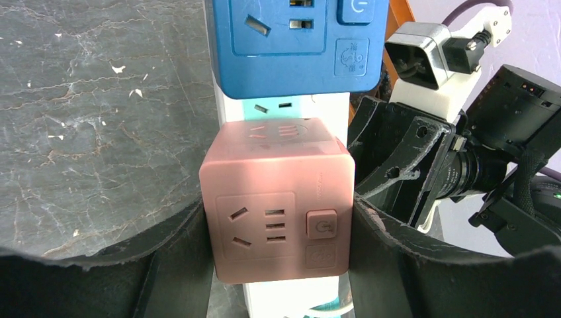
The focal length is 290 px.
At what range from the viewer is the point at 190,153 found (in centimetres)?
28.2

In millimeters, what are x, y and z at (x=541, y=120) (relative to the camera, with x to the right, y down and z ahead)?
(197, -30, 217)

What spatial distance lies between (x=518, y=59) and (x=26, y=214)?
0.751 meters

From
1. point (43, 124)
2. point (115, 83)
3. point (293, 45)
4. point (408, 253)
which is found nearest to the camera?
point (408, 253)

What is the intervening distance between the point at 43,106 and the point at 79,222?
91mm

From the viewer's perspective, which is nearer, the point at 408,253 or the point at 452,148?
the point at 408,253

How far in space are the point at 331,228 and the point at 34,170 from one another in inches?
8.68

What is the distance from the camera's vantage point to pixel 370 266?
10.1cm

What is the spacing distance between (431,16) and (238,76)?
0.732m

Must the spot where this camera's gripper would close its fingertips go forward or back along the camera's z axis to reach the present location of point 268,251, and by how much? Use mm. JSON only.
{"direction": "back", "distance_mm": 34}

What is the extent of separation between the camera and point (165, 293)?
0.077 meters

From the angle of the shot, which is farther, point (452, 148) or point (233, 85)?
point (452, 148)

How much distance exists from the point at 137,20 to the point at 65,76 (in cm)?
8.7

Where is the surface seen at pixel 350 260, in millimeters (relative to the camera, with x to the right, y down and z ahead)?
(29, 45, 127)

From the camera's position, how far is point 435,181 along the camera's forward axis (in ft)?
0.668

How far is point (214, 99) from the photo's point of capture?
30.8 centimetres

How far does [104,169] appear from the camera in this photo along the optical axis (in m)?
0.232

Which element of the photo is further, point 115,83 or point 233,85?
point 115,83

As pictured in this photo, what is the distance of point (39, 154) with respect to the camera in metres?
0.208

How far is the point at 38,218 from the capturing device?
20.2 centimetres

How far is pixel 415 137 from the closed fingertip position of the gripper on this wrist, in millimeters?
106

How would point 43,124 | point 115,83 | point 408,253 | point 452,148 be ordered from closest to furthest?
point 408,253, point 452,148, point 43,124, point 115,83

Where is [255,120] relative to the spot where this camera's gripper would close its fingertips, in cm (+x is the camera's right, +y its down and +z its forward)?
(-1.3, -3.9, 0.1)

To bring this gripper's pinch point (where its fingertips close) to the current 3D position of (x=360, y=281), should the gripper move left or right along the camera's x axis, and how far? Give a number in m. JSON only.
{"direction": "right", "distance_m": 0.032}

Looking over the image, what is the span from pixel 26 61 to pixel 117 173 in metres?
0.104

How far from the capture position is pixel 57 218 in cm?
20.8

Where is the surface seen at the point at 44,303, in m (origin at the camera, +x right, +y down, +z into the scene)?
(-0.036, 0.022, 0.043)
